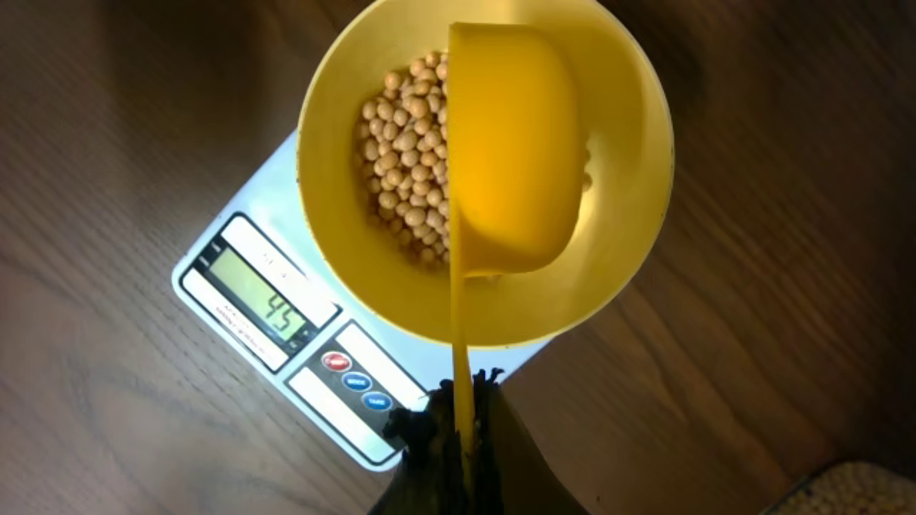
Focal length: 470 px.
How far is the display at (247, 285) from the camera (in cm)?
22.8
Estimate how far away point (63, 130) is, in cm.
22.9
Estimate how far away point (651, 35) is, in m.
0.21
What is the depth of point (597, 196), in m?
0.18
